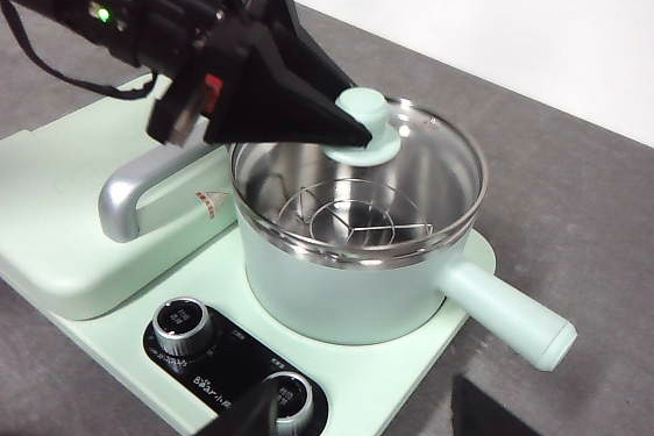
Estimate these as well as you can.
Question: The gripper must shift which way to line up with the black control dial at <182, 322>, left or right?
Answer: left

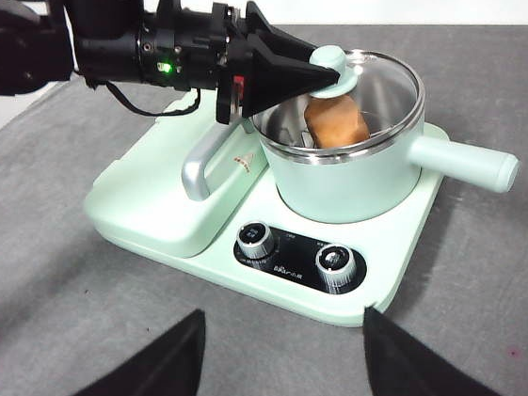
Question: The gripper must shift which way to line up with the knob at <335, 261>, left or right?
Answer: right

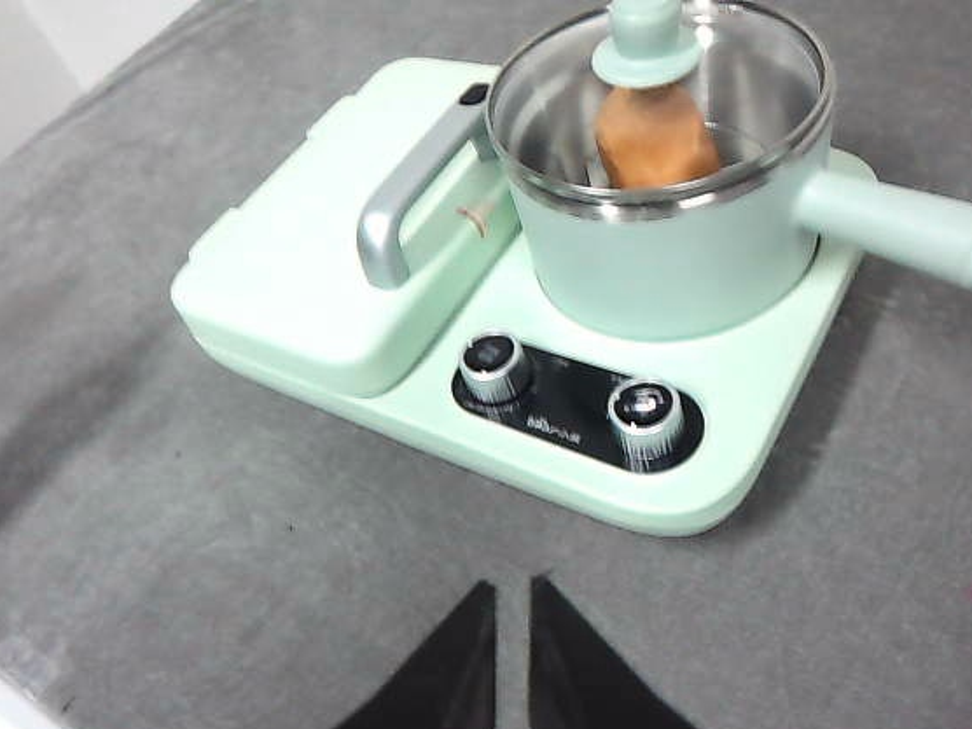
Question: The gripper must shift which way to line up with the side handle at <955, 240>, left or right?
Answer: right

